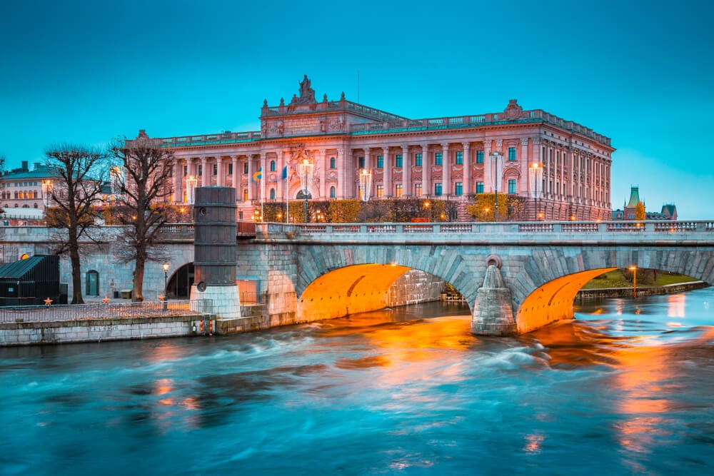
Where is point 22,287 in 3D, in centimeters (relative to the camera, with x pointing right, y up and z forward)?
(-1874, -280, 4931)

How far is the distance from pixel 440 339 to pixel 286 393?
15.7 m

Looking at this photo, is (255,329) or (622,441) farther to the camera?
(255,329)

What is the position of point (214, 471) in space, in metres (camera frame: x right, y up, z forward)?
(-4.39, -7.20, 27.12)

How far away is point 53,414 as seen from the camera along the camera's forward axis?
108 feet

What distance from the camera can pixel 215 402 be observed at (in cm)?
3509

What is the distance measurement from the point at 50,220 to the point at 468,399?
5202cm

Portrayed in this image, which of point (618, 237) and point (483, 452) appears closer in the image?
point (483, 452)

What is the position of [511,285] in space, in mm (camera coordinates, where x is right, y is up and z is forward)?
(8420, -2567, 47938)

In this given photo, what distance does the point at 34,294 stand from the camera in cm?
4981

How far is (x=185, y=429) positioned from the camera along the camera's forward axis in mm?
31172

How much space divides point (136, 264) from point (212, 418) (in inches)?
1056

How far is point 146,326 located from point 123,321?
4.18ft

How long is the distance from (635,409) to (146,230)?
33.0m

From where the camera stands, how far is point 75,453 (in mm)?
28547

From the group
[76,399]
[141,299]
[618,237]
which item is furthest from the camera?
[141,299]

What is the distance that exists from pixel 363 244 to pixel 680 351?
18792 millimetres

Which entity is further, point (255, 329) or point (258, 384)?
point (255, 329)

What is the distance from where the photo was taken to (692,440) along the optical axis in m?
29.1

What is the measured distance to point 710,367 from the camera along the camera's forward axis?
41.0 m

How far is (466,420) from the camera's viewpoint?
106 ft

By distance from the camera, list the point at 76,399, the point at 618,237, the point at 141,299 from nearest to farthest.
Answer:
1. the point at 76,399
2. the point at 618,237
3. the point at 141,299

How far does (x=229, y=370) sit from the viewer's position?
1614 inches
